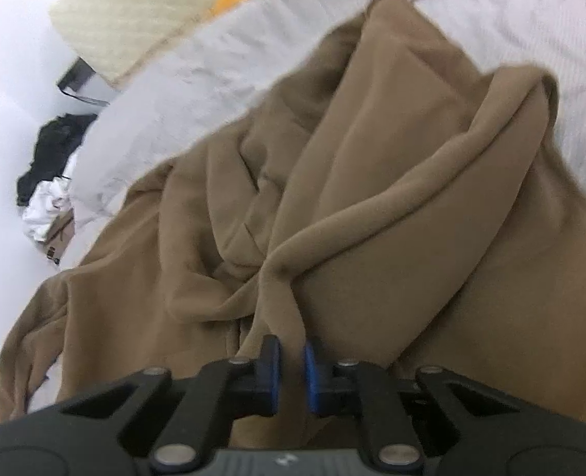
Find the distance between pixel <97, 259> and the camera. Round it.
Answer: ~52 cm
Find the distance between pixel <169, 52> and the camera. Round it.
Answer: ~88 cm
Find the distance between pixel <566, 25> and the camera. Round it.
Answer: ~32 cm
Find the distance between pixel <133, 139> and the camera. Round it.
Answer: ~81 cm
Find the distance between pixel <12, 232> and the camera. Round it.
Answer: ~113 cm
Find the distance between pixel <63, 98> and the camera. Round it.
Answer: ~125 cm
